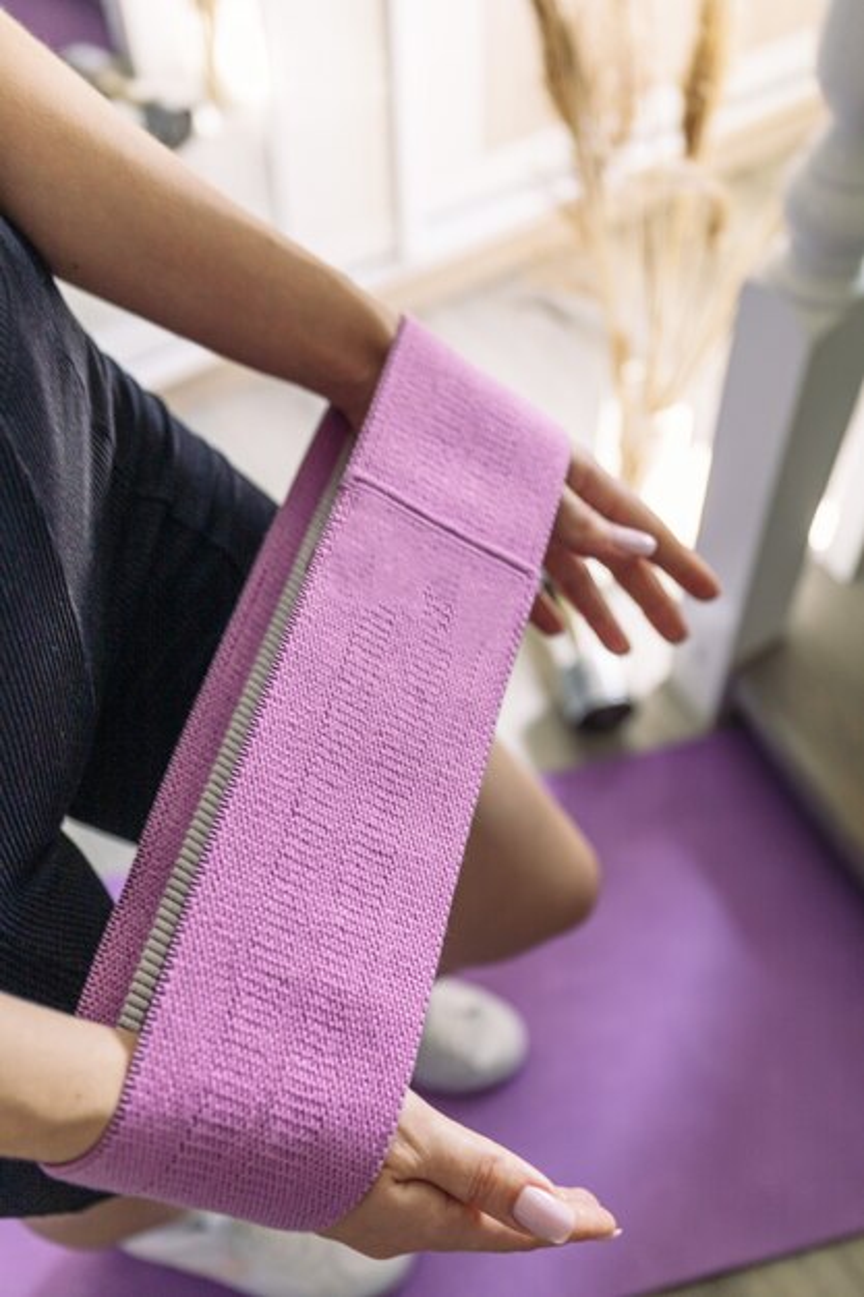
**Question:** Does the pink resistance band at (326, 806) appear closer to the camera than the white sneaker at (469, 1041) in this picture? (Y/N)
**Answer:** Y

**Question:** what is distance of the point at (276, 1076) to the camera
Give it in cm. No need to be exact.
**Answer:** 60 cm

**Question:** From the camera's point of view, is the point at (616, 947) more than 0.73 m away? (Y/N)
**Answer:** Y

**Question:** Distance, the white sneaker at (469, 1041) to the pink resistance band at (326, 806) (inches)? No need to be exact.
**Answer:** 15 in

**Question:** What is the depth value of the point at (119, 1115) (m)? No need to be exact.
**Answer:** 0.59 m

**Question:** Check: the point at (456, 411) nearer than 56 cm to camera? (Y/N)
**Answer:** N

